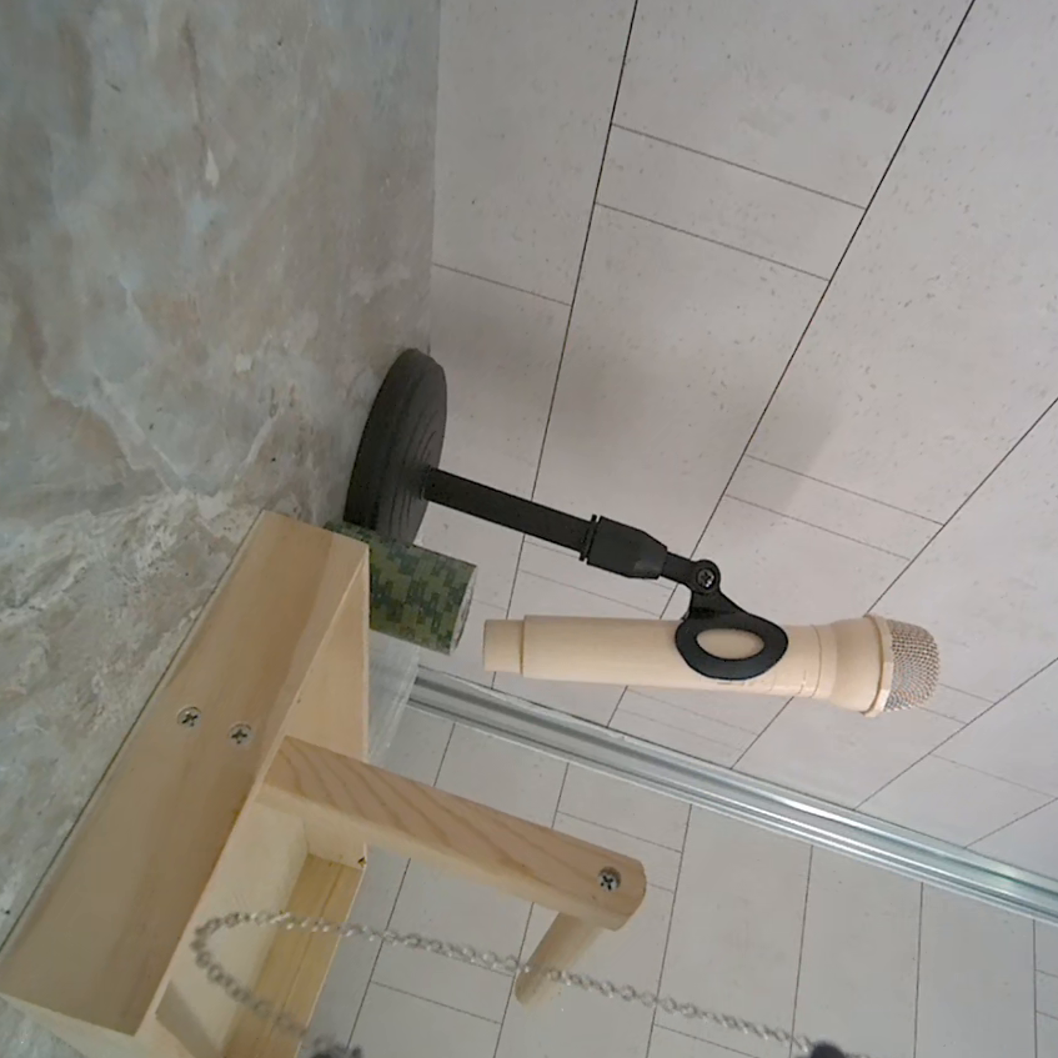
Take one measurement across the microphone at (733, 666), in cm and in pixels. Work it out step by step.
True size: about 22.5 cm
Opposite edges: (485, 666), (939, 666)
Size in the image = 939 - 485 = 454 px
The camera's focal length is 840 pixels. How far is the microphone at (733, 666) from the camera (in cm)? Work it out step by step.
Distance from the camera = focal length * true size / size in the image = 840 * 22.5 / 454 = 41.6 cm
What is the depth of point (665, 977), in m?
0.76
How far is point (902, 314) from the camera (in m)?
0.42
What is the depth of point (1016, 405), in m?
0.44
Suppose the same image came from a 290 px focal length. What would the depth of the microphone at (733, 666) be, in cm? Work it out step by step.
Distance from the camera = focal length * true size / size in the image = 290 * 22.5 / 454 = 14.4 cm
